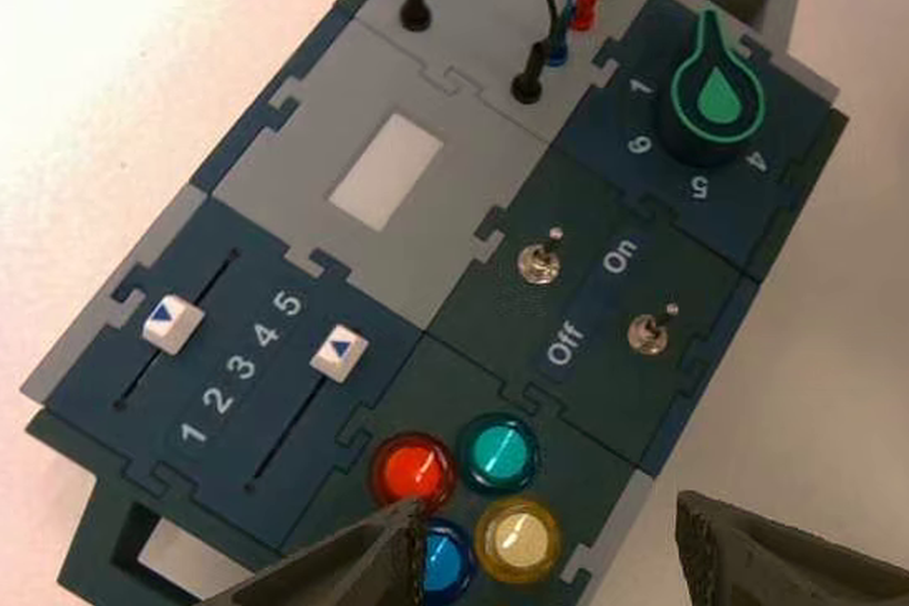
Q: the knob at pixel <714, 101> how wide
[A] 0.042 m
[B] 0.084 m
[C] 0.169 m
A: A
Q: Depth estimate for the knob at pixel <714, 101>, please.
[A] 0.605 m
[B] 0.294 m
A: B
